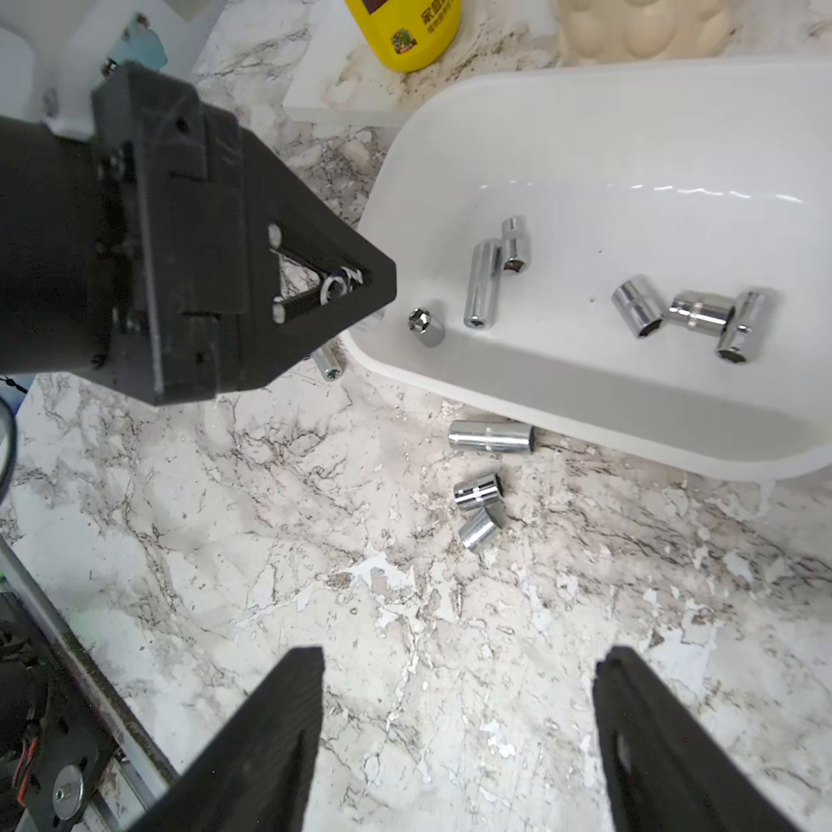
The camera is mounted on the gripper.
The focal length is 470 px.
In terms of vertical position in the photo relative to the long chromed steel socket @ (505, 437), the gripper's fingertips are further down.
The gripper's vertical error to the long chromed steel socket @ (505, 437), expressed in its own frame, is 3.7 cm down.
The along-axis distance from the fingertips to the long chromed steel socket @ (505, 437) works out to 15.9 cm.
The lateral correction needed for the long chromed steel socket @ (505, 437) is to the right.
